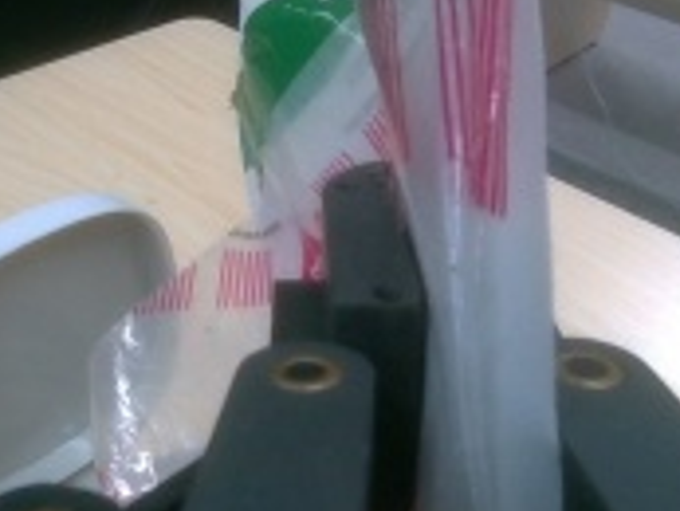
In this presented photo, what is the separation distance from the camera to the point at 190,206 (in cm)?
49.5

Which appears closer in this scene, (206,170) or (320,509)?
(320,509)

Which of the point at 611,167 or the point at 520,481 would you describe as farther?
the point at 611,167

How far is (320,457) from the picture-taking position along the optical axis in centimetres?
6.3

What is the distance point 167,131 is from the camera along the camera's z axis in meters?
0.554

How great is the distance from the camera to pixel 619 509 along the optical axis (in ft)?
0.196

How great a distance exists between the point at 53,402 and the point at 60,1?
81.7 centimetres

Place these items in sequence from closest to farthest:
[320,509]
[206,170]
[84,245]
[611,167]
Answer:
[320,509]
[84,245]
[206,170]
[611,167]

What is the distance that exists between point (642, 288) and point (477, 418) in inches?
17.35

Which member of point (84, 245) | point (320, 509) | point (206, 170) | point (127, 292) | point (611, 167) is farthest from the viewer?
point (611, 167)

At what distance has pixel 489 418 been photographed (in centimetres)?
7.1

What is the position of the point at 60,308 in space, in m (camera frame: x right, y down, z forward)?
(-0.067, 0.012, 0.206)

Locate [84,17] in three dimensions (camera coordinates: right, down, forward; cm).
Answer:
(-29.9, -27.8, 96.8)

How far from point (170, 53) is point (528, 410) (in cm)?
61.0

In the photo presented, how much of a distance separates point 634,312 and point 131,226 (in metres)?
0.335

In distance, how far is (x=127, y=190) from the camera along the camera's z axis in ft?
1.641

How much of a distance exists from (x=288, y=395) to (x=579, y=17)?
2.242 meters

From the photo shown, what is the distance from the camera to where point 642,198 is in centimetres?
181.3

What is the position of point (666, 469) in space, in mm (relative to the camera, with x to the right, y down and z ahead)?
(23, 15, 63)

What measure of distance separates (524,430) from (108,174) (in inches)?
18.64

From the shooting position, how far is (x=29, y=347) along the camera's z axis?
0.204 metres

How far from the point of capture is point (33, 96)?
574 mm

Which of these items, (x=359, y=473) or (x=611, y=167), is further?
(x=611, y=167)
